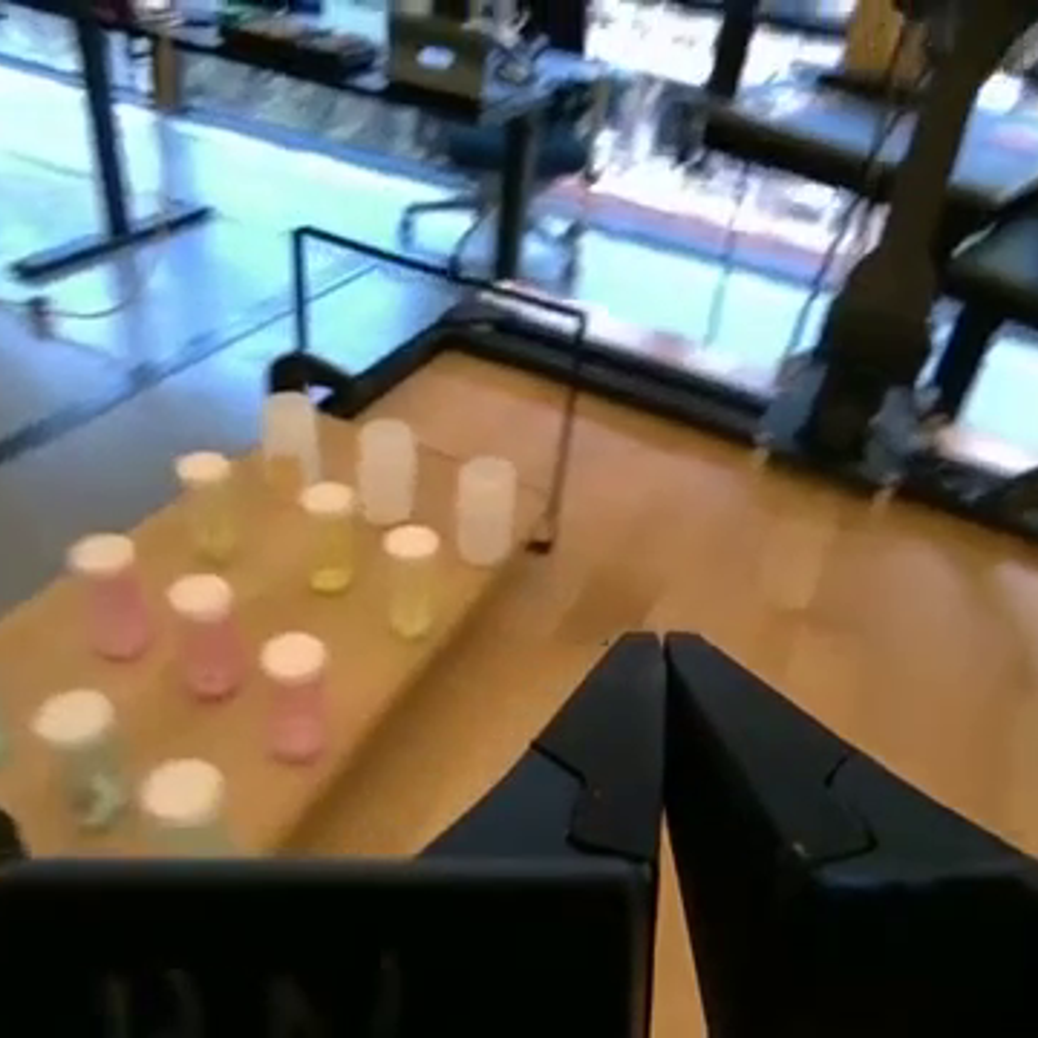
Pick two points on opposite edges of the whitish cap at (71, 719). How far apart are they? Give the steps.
Real span ≈ 2.8 cm
Opposite edges: (36, 719), (113, 719)
Apparent span = 113 − 36 = 77 px
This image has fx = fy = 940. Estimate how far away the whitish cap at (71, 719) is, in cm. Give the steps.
Depth = focal length × real span / apparent span = 940 × 2.8 / 77 = 34.2 cm
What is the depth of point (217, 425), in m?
2.261
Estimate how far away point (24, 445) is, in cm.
207.5
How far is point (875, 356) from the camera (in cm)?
72.6
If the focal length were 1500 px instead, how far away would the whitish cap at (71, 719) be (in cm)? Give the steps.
Depth = focal length × real span / apparent span = 1500 × 2.8 / 77 = 54.5 cm
